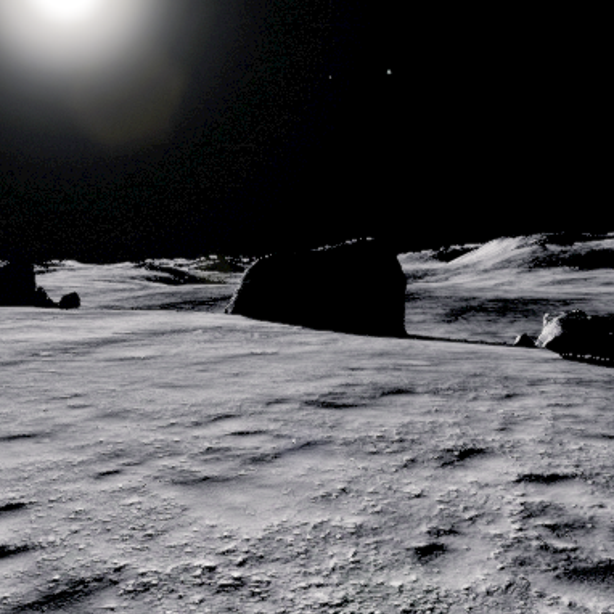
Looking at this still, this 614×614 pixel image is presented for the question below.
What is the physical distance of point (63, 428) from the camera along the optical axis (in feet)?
27.7

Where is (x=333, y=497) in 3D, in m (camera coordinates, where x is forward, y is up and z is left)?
(5.57, -2.13, -0.27)

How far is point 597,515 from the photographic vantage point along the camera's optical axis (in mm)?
5176

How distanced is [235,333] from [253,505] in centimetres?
1666

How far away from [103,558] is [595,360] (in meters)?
15.5

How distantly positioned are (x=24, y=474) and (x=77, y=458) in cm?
75

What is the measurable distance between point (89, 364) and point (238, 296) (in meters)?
21.1

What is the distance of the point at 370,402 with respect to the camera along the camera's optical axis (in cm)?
1000

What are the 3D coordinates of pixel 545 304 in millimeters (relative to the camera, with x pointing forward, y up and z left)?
(83937, -268, -36162)

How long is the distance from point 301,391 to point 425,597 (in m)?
7.33

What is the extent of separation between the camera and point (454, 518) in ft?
16.6

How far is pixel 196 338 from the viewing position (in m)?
20.4

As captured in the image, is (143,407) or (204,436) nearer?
(204,436)

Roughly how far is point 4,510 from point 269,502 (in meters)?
2.98

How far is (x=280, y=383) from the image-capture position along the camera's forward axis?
11810 millimetres

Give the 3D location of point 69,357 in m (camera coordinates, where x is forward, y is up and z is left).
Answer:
(16.25, -1.74, 7.91)

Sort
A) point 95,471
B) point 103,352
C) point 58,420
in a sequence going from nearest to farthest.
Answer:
point 95,471, point 58,420, point 103,352

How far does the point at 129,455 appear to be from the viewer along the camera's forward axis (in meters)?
7.02

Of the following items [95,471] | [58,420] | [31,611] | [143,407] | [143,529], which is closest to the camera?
[31,611]

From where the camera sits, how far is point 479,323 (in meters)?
67.7

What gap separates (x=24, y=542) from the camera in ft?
14.9

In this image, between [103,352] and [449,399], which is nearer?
[449,399]

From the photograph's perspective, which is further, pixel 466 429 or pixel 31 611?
pixel 466 429
